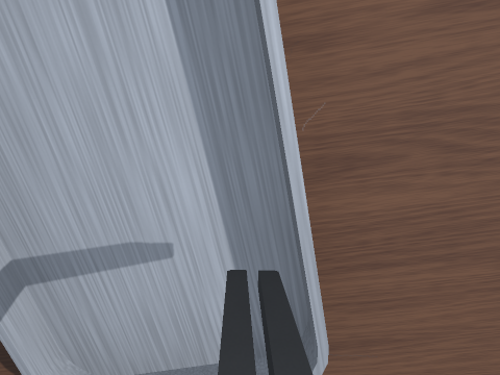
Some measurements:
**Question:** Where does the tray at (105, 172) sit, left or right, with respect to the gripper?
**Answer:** Left.

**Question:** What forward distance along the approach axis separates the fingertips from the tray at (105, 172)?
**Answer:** 3.3 centimeters.

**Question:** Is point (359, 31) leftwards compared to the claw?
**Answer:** No.

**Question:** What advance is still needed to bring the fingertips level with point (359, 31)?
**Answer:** 3.3 centimeters.

